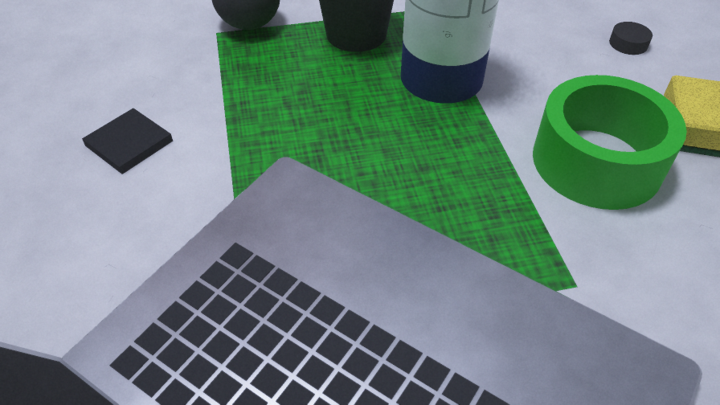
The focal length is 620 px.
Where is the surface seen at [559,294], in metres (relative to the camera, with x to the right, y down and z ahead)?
(0.129, 0.060, 0.403)

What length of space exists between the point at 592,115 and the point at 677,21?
0.213 meters

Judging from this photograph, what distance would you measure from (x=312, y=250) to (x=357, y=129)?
5.51 inches

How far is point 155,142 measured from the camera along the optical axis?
50.2 centimetres

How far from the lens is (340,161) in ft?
1.639

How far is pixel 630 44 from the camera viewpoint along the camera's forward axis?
1.936ft

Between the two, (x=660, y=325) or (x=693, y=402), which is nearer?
(x=693, y=402)

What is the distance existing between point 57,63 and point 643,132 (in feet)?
1.716

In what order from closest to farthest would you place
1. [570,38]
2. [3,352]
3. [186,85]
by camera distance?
[3,352], [186,85], [570,38]

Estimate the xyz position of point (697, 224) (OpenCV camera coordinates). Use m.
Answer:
(0.248, 0.016, 0.458)

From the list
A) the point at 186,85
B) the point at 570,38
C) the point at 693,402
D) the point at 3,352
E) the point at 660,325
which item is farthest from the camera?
the point at 570,38

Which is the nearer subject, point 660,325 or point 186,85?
point 660,325

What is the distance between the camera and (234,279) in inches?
16.08

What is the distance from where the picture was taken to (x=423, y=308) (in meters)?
0.395

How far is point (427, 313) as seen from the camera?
39.3cm

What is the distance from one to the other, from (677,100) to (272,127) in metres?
0.335

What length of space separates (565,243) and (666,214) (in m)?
0.086

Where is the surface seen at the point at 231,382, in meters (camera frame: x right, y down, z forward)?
(-0.075, 0.104, 0.361)

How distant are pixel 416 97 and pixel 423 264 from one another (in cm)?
19.1

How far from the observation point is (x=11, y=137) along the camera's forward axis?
51.8 centimetres

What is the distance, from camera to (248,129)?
1.720ft

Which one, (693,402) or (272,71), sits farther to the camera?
(272,71)

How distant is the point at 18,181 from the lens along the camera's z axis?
0.484 m
